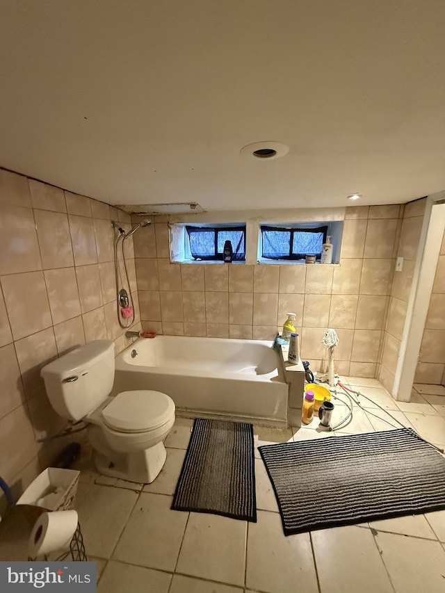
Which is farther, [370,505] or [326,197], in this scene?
[326,197]

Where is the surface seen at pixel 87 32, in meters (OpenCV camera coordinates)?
(-0.24, -0.47, 0.40)

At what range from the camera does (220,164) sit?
1.02 m

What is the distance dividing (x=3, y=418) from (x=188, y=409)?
1148mm

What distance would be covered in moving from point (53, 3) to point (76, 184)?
1.20 meters

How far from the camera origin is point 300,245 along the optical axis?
8.14 feet

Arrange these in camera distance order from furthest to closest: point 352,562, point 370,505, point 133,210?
1. point 133,210
2. point 370,505
3. point 352,562

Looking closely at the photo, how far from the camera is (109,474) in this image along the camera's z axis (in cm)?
138

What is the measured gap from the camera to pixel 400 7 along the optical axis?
14.2 inches

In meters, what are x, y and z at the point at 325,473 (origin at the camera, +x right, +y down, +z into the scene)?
(0.63, 1.08, 1.40)

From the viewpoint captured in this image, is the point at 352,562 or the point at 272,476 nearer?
the point at 352,562

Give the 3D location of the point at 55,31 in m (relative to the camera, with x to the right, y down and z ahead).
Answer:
(-0.29, -0.46, 0.40)

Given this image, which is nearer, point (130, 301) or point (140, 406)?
point (140, 406)

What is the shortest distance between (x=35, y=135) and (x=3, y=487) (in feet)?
4.76

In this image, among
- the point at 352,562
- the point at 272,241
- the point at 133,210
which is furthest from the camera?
the point at 272,241

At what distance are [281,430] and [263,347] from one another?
753mm

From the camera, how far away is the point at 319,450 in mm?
1549

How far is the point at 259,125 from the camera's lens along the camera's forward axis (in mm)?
711

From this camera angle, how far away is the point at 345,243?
2074 millimetres

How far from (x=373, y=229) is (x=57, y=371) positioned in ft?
8.29

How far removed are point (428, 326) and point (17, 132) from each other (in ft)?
9.96

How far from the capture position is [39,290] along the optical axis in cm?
129

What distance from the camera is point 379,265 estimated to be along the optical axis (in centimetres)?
207
